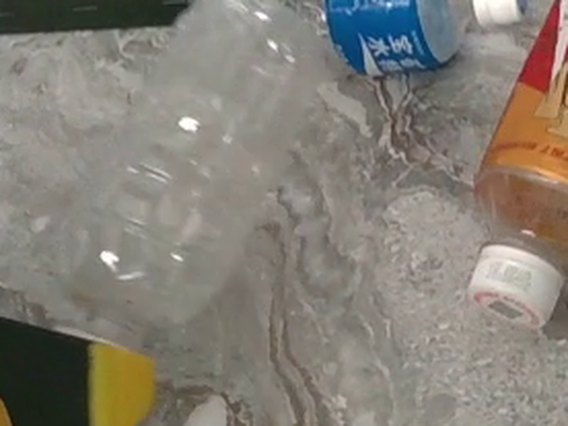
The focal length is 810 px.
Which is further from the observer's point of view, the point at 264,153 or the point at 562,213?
the point at 264,153

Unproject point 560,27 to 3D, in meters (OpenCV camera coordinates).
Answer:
(0.105, -0.070, 0.289)

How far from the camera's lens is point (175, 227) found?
32.6cm

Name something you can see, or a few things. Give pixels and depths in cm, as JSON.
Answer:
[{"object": "blue-labelled bottle", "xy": [389, 9], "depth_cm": 35.8}]

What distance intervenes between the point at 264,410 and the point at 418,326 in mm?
69

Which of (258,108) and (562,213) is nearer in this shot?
(562,213)

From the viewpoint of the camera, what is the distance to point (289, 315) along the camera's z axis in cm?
35.2

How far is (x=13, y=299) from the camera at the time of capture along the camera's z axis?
1.441 feet

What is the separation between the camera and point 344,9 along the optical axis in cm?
36.8

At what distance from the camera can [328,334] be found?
33.8cm

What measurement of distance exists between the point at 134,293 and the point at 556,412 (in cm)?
16.4

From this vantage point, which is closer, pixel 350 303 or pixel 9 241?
pixel 350 303

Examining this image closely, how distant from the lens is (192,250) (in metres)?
0.324

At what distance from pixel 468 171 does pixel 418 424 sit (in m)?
0.115

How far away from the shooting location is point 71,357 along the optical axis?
251 millimetres

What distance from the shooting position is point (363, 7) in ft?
1.193

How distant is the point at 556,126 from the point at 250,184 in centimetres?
12.4

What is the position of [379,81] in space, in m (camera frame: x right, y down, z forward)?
(0.050, -0.069, 0.413)
